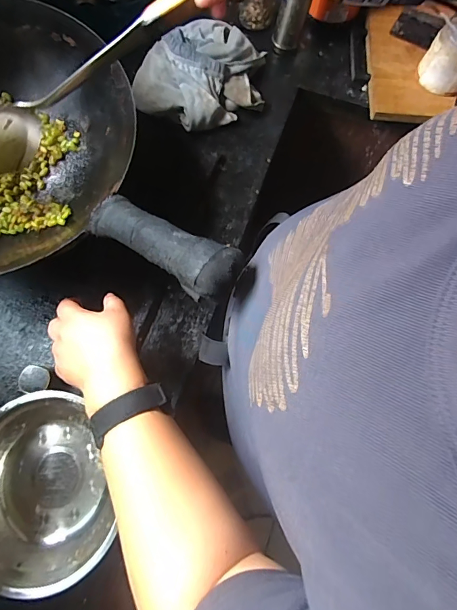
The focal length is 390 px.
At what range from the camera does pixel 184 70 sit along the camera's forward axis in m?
0.58

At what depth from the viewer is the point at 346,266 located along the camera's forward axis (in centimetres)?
18.9

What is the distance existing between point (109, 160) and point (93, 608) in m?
0.55

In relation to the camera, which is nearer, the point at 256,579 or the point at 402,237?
the point at 402,237

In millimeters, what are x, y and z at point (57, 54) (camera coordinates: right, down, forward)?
(-241, -359, 491)

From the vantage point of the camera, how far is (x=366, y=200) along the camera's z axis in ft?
0.65

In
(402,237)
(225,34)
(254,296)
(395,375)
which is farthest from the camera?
(225,34)

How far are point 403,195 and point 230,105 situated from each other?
1.769ft

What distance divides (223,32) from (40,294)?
1.736 ft

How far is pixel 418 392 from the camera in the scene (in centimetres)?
15.1

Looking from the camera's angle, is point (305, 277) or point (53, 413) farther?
point (53, 413)

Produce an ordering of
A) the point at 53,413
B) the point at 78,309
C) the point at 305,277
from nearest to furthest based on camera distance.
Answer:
the point at 305,277
the point at 78,309
the point at 53,413

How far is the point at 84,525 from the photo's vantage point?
51.6 cm

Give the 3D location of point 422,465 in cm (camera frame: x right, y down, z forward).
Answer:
(6.3, 4.9, 14.3)

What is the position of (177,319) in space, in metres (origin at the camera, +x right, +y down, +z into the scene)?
(-0.076, 0.010, 0.581)

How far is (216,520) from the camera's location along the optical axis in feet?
1.09

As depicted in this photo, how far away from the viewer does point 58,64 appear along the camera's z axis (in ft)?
1.63

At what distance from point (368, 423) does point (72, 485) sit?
47.8 centimetres

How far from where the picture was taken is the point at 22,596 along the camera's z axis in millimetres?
457

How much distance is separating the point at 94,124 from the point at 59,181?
0.10m

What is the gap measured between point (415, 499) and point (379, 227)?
11.0 cm

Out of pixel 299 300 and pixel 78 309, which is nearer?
pixel 299 300

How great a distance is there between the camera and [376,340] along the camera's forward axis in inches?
6.51
